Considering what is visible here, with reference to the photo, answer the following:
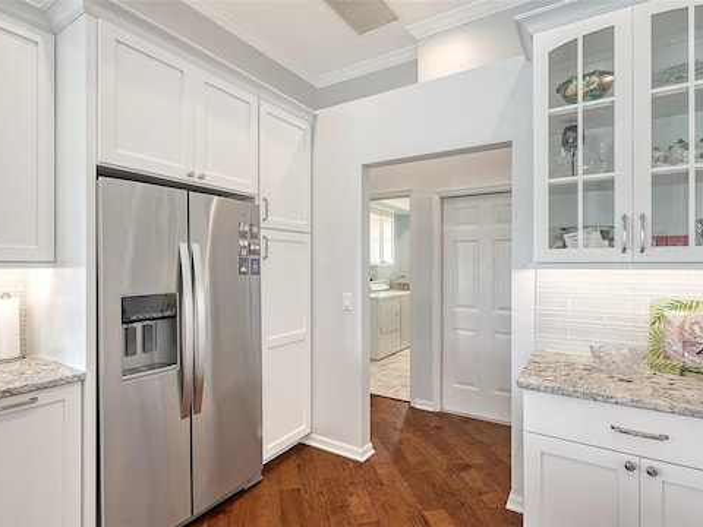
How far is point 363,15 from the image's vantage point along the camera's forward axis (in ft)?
8.84

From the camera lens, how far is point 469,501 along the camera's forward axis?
88.9 inches

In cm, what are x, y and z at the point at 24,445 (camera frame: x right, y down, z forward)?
(-125, 70, 154)

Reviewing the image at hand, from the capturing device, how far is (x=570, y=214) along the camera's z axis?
1744mm

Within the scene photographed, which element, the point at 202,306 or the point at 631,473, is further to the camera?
the point at 202,306

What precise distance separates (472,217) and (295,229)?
1.71 meters

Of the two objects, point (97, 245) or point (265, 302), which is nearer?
point (97, 245)

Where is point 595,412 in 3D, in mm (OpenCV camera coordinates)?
(908, 552, 1476)

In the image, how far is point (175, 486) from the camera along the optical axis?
6.27 feet

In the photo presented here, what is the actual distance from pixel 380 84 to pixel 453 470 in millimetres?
2968

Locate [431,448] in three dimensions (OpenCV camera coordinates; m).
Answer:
(0.59, 1.36, 2.92)

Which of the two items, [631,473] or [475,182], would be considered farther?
[475,182]

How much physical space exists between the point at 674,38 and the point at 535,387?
1.48 meters

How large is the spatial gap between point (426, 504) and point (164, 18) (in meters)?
3.29

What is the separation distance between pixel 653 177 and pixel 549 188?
0.37 meters

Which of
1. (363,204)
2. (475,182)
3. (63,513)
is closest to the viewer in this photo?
(63,513)

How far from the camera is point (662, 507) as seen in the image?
4.47 feet

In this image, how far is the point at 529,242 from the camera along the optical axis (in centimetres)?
207

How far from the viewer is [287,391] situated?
2.67 m

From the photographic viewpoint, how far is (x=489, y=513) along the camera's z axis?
7.04 ft

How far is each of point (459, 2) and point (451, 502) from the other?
10.1 feet

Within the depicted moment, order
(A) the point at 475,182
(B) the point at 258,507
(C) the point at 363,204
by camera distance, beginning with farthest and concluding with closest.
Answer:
(A) the point at 475,182 → (C) the point at 363,204 → (B) the point at 258,507

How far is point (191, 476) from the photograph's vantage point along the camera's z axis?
78.2 inches
